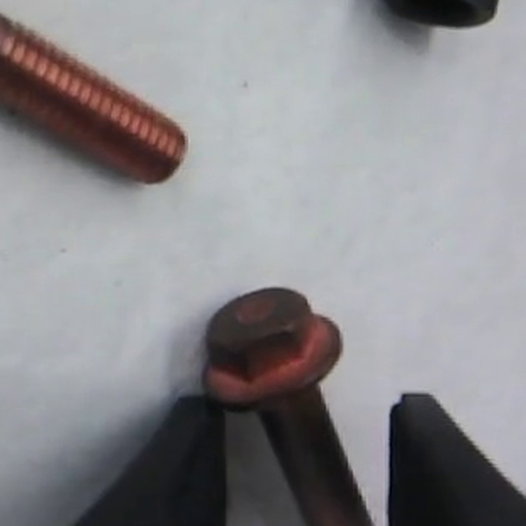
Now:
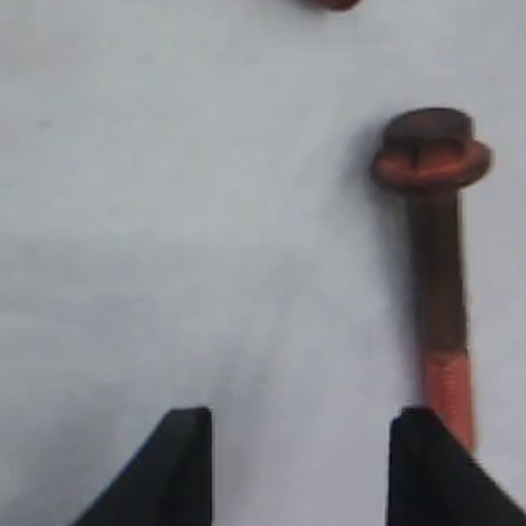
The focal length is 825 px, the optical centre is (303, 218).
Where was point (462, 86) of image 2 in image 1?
[315, 251]
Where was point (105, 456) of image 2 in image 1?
out of view
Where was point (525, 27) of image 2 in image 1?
[376, 179]
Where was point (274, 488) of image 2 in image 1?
out of view
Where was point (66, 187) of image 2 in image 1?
out of view
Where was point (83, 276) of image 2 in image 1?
out of view
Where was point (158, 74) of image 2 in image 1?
out of view
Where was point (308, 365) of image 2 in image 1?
out of view
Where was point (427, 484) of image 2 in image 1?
on the gripper
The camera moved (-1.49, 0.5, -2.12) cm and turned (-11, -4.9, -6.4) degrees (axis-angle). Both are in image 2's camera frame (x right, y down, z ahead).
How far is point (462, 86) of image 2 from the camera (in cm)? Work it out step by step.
Same point in image 1: (315, 251)
Lens distortion: small
Without the rotation = (315, 251) rotated by (11, 4.9, 6.4) degrees = (392, 97)
Disparity in x = 392 - 462 = -70 px
Pixels from centre = 392 - 303 = 89 px
Depth = (focal length · move right - pixels from centre · move ahead) / disparity = (825 · (-1.49) - 89 · (-2.12)) / (-70) = (-1229.25 - (-188.68)) / (-70) = -1040.57 / (-70) = 14.9 cm
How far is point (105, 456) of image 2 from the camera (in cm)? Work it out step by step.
Same point in image 1: out of view, so can't triangulate
Depth by eye ≈ 14.0 cm
